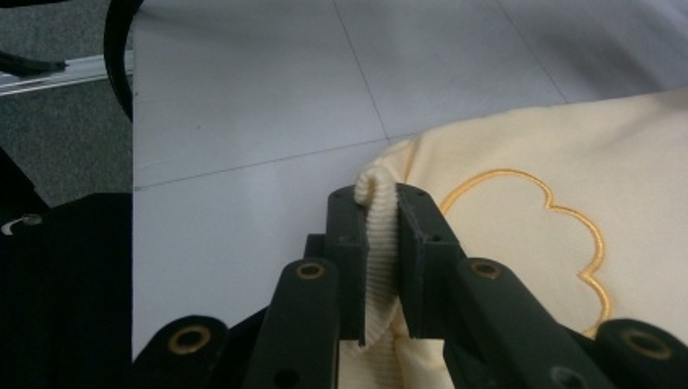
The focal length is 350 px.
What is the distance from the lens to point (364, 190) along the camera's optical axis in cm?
9.9

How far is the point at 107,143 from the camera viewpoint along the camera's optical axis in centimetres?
89.0

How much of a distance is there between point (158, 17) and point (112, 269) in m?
0.137

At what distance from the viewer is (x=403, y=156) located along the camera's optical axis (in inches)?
5.07

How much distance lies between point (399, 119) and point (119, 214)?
0.608ft

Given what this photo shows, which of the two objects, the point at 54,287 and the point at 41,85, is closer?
the point at 54,287

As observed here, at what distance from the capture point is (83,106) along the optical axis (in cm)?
93.3

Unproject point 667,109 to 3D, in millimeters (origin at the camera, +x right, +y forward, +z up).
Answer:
(147, 158, 39)

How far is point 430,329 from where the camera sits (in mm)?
79

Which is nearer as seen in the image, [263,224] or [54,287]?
[263,224]

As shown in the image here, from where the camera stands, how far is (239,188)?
0.143 meters

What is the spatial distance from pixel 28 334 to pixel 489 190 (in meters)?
0.215

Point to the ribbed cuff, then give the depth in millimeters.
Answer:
[377,260], 92 millimeters

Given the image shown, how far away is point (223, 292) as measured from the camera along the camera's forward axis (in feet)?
0.412

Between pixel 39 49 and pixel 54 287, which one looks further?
pixel 39 49

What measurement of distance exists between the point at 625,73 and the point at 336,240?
19.6cm

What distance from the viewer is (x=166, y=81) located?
166mm

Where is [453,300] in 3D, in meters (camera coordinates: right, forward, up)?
(0.023, 0.072, -0.022)
